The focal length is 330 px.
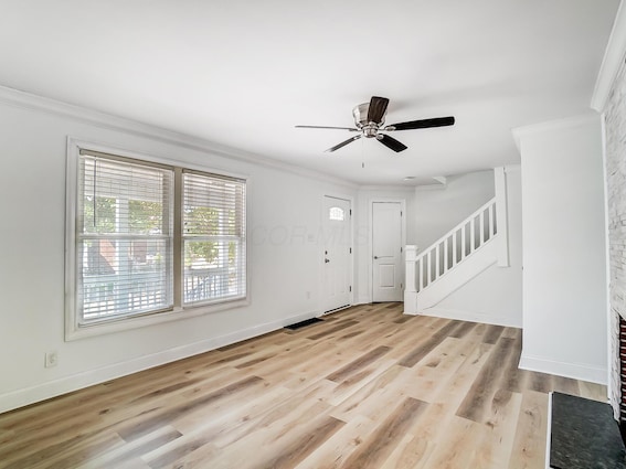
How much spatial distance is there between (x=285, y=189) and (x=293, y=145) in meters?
1.08

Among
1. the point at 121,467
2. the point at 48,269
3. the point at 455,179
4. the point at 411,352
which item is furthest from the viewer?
the point at 455,179

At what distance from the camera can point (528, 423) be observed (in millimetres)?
2353

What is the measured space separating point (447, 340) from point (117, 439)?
3.71 meters

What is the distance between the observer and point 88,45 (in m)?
1.85

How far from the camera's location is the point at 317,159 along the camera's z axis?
179 inches

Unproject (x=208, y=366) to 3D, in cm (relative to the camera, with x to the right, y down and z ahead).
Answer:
(-107, 135, 328)

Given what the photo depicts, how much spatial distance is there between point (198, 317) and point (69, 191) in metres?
1.81

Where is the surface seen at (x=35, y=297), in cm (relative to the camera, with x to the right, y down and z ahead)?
(-221, 50, 252)

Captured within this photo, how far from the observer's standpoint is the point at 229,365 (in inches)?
131

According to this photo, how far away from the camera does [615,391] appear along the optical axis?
2.31 metres

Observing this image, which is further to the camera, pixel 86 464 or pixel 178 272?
pixel 178 272

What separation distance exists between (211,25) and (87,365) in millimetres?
2897

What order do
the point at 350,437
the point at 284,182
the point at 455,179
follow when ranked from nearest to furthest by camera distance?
the point at 350,437 < the point at 284,182 < the point at 455,179

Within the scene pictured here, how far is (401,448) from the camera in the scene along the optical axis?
2.04 meters

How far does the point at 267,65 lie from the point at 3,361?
2.89 meters

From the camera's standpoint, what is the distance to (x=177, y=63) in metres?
2.08

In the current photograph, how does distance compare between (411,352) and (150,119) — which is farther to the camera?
(411,352)

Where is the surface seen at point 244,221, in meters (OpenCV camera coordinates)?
(-0.90, -0.17, 4.23)

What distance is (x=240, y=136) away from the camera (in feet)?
11.6

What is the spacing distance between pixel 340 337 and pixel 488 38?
3.55 meters

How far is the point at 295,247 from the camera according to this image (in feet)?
16.6
